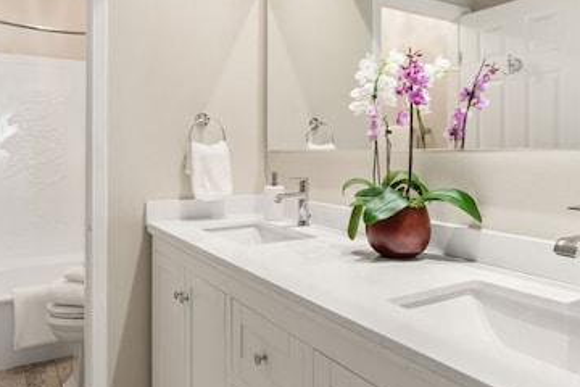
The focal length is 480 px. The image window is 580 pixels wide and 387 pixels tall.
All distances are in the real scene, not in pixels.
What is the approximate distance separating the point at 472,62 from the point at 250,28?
1.12 metres

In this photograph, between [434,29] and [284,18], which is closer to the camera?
[434,29]

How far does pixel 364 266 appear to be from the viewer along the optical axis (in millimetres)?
1232

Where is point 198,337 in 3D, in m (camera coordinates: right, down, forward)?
(-0.27, 0.42, 1.48)

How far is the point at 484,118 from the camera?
130 cm

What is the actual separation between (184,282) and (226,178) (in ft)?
1.79

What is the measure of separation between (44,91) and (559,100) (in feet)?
10.6

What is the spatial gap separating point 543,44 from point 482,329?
672 mm

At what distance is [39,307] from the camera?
2.56 m

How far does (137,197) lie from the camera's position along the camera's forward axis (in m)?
1.89

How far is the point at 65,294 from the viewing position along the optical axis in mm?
2231

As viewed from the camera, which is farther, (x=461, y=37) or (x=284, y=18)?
(x=284, y=18)

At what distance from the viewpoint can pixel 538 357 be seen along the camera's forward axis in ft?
3.18

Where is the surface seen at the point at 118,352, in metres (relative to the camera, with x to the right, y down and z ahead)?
(-0.66, 0.60, 1.89)

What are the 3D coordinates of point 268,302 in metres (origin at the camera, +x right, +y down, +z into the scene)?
(-0.05, 0.24, 1.11)

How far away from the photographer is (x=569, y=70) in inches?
43.5

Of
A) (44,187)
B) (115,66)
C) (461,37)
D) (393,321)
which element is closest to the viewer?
(393,321)

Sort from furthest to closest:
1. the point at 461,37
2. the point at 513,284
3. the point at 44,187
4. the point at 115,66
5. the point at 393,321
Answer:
the point at 44,187 → the point at 115,66 → the point at 461,37 → the point at 513,284 → the point at 393,321

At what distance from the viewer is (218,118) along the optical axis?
206 cm

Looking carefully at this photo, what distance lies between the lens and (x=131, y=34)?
1811 millimetres

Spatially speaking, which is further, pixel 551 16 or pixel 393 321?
pixel 551 16

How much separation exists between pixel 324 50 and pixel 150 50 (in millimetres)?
691

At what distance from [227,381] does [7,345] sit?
1832mm
